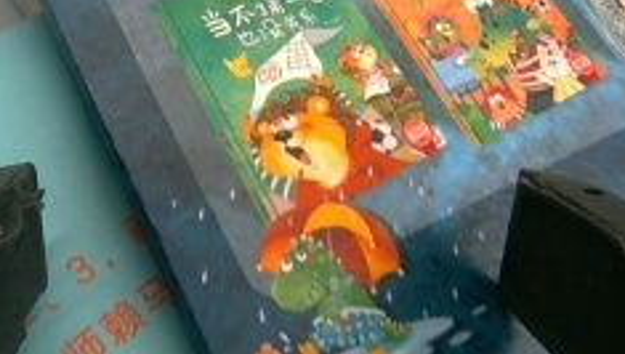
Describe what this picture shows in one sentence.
Two dark gripper fingers frame a dark blue printed surface with colourful cartoon animals, including a lion and a green dinosaur-like creature in the rain, beside a teal surface with red Chinese characters.
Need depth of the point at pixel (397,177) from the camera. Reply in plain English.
The estimated depth of the point at pixel (397,177) from the camera is 111 millimeters.
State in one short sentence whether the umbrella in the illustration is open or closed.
The umbrella is open.
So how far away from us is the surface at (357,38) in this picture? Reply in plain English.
The picture puts the surface at (357,38) at a depth of 120 millimeters.
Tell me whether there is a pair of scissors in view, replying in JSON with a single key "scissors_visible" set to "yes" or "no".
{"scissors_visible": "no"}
